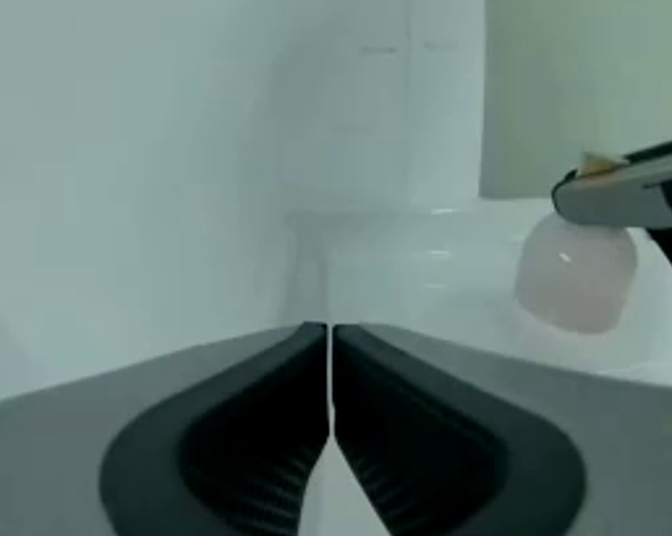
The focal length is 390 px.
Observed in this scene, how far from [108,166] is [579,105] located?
0.767 metres

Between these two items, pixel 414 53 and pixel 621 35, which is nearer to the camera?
pixel 414 53

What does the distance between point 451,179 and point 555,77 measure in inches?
12.40

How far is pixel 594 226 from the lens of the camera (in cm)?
22.8

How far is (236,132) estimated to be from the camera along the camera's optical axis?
0.469m

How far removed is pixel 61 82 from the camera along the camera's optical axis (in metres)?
0.453

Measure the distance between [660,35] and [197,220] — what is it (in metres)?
0.855

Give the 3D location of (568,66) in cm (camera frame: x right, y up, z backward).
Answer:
(40.4, 31.6, -55.2)

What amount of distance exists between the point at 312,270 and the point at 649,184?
1.172ft

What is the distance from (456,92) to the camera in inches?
16.88

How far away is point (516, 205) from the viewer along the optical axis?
493 mm

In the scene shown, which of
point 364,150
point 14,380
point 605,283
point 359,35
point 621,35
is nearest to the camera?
point 605,283

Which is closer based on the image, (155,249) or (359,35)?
(359,35)

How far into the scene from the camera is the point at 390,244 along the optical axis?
477 millimetres

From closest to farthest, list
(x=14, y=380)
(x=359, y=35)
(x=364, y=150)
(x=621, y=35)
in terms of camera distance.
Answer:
(x=359, y=35) < (x=364, y=150) < (x=621, y=35) < (x=14, y=380)

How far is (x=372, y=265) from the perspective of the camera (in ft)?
1.519

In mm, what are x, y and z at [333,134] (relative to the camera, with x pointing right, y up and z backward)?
(-3, 161, -462)

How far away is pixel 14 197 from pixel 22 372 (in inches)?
15.62

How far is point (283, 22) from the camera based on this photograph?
0.403 m

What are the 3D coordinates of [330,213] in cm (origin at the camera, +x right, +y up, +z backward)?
(-0.7, 6.9, -50.1)

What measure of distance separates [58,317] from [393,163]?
2.057 ft

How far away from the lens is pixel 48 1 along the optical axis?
1.309 ft

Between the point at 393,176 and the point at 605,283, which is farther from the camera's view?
the point at 393,176
